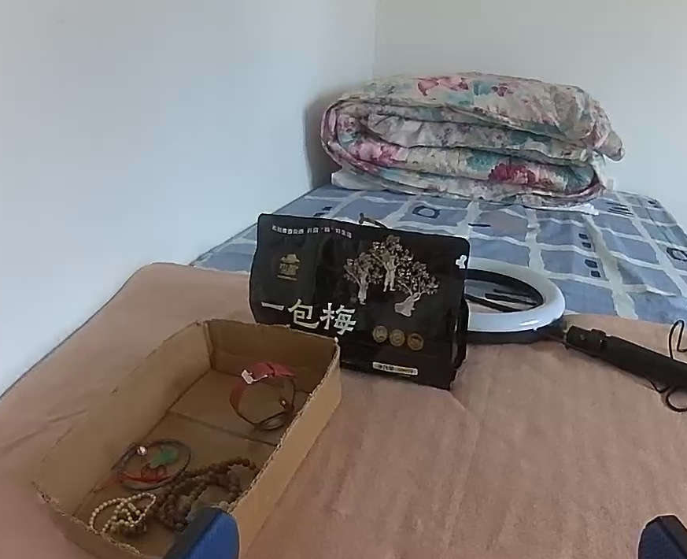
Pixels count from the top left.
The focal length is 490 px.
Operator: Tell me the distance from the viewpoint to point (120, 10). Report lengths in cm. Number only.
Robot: 58.9
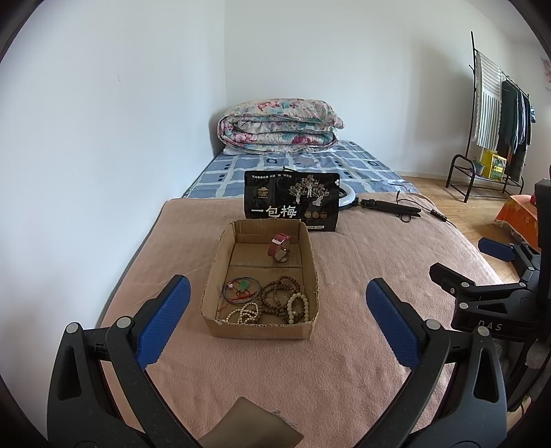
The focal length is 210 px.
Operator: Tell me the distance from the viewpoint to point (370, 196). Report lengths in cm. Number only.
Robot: 69.0
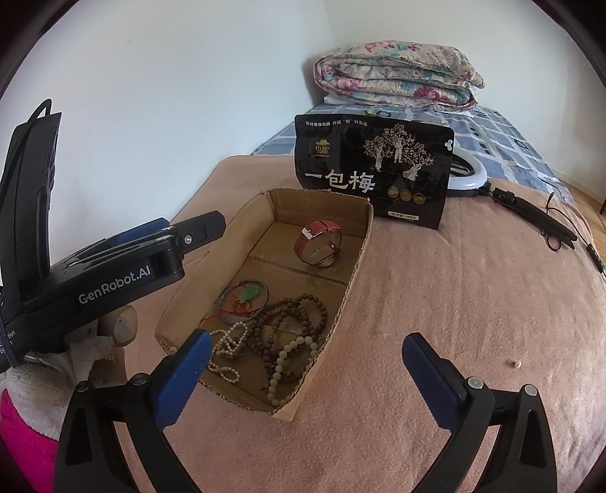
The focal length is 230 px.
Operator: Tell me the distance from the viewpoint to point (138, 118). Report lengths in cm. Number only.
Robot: 30.7
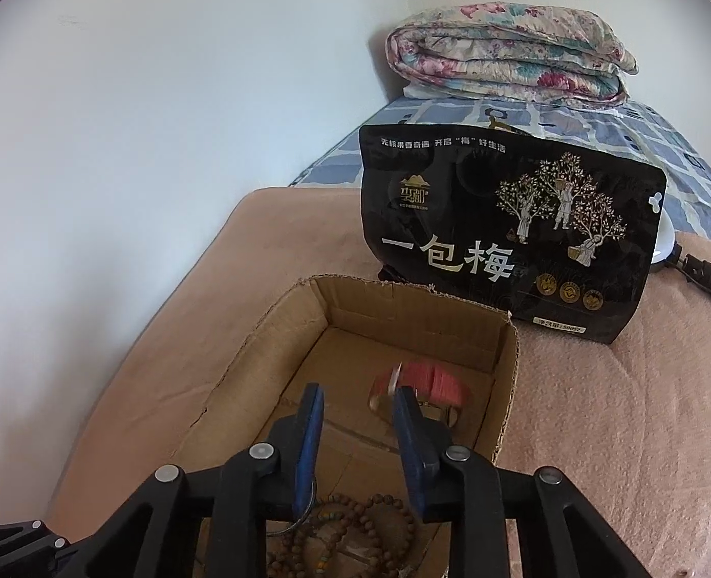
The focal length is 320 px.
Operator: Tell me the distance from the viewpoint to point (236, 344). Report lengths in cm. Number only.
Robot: 29.9
